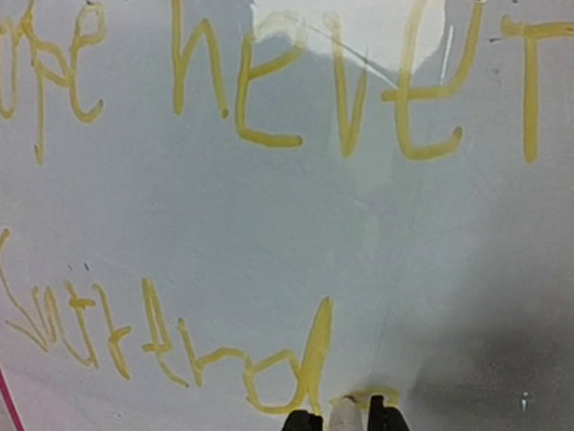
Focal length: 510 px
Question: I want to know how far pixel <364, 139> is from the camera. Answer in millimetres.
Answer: Around 117 millimetres.

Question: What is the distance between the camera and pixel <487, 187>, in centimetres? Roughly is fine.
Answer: Around 11 centimetres.

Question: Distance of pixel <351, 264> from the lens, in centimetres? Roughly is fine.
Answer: Around 13 centimetres.

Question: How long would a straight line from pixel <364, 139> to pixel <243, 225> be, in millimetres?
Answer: Around 42 millimetres.

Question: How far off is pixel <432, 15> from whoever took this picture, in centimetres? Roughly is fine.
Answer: Around 10 centimetres.

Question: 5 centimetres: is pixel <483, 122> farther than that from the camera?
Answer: Yes.

